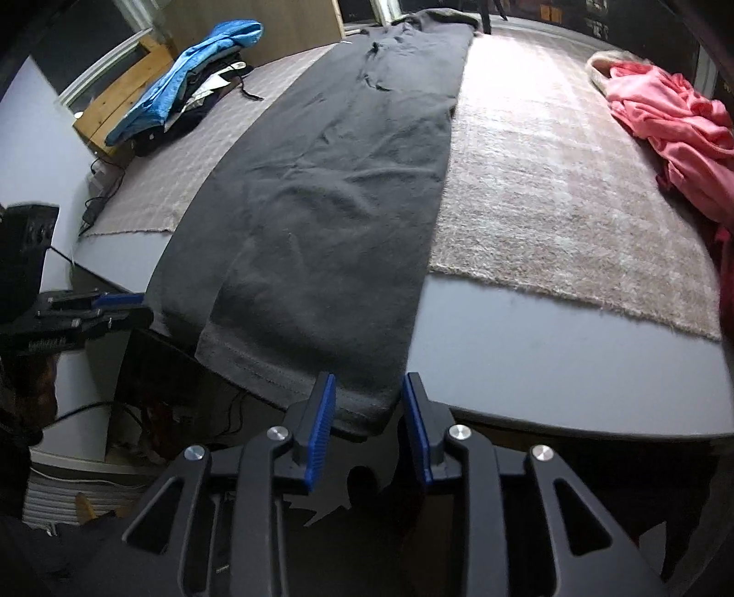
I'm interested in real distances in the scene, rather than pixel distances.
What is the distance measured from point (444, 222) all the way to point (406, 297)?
0.190ft

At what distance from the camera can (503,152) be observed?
17.8 cm

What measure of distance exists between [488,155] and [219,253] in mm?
221

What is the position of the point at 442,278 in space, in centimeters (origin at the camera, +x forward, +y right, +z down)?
(14.9, 4.2, -1.4)

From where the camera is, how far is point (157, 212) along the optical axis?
28.9cm

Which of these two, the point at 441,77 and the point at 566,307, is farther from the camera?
the point at 441,77

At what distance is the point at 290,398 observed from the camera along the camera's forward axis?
0.14m

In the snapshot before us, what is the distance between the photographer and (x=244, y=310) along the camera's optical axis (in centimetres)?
15.9

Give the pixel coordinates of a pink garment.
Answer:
(674, 124)

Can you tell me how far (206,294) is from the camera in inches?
7.21

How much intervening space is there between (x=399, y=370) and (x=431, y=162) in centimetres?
14.7

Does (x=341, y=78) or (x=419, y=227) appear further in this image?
(x=341, y=78)

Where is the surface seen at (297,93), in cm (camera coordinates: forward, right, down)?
(29.4, -9.2, -28.4)

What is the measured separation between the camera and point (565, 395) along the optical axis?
10.9cm

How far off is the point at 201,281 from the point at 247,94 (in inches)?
17.64

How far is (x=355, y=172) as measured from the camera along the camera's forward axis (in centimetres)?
19.0

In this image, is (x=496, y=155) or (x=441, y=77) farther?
(x=441, y=77)

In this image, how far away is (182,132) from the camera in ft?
1.37
